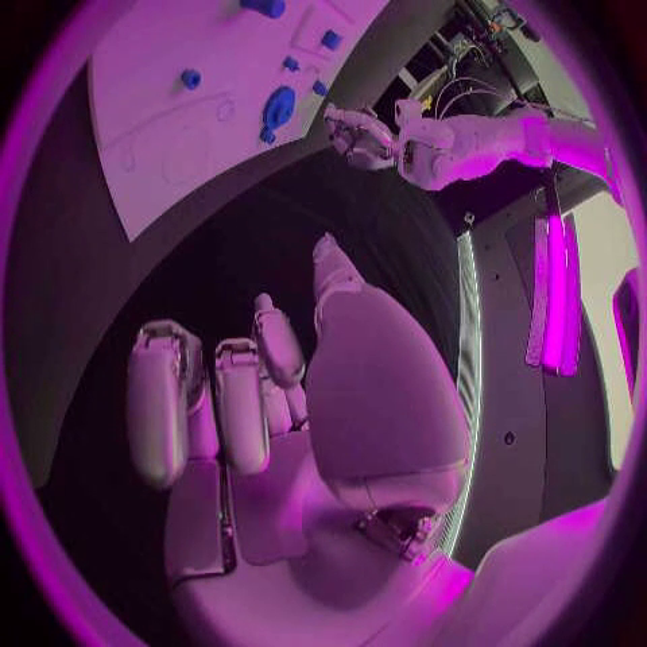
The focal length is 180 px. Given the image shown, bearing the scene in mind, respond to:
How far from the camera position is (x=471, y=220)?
7.174 ft

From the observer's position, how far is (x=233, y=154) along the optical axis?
217mm

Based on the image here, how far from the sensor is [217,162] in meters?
0.201

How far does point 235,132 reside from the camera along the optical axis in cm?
18.5

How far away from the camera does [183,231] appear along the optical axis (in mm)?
249

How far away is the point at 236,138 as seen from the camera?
0.195m

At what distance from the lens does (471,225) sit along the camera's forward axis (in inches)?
87.54
